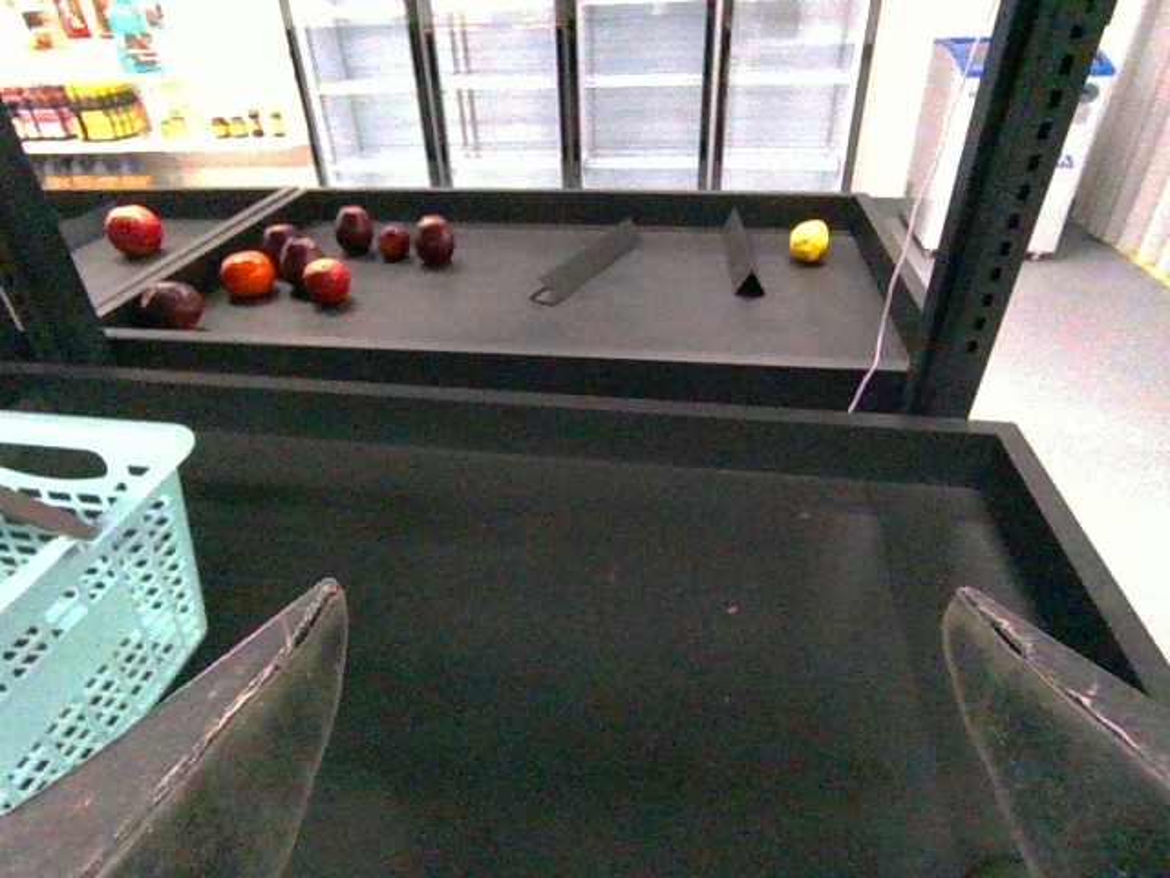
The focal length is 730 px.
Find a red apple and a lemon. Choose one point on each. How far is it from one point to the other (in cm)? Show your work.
Red apple: pixel (132, 227), depth ≈ 142.8 cm
Lemon: pixel (810, 236), depth ≈ 129.4 cm
Gap in the image plane ≈ 130.0 cm
Depth gap = 142.8 − 129.4 = 13.4 cm
Straight-line distance = √(gap in the image plane² + depth gap²) = √(130.0² + 13.4²) = 130.7 cm
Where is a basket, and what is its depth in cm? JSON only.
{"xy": [103, 617], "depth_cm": 47.2}
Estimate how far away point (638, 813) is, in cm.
48.5
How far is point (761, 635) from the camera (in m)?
0.612
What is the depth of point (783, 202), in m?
1.449
